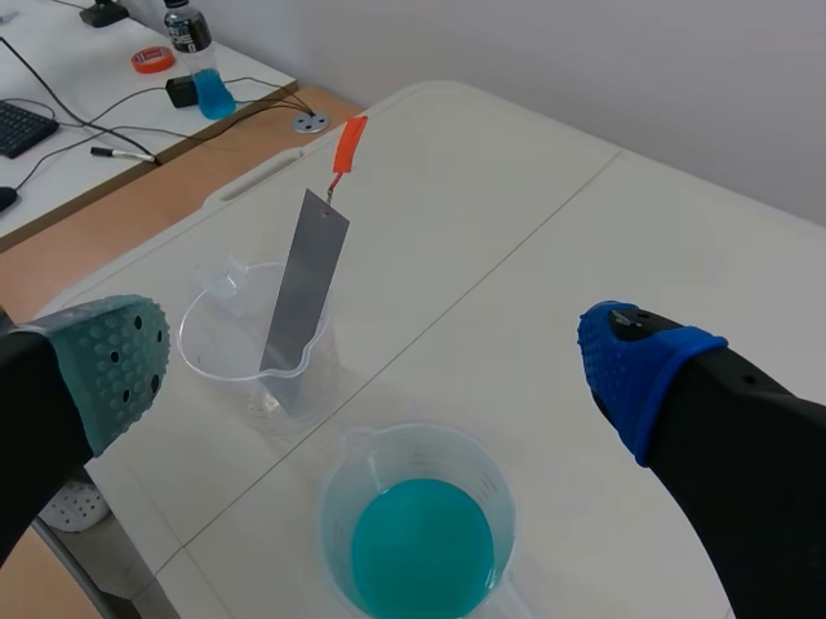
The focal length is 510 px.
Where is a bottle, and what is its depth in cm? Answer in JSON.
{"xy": [185, 22], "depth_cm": 86.1}
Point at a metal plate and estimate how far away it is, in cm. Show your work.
Location: (305, 123)
Edges: (292, 124), (329, 121)
Apparent size = √((329 - 292)² + (124 - 121)²) = 37 px
Actual size ≈ 7.4 cm
Depth = focal length × actual size / apparent size = 510 × 7.4 / 37 = 102.0 cm
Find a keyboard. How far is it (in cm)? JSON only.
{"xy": [23, 128], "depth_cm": 99.3}
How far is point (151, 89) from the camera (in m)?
1.085
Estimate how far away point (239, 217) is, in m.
0.492
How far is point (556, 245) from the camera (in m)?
0.452
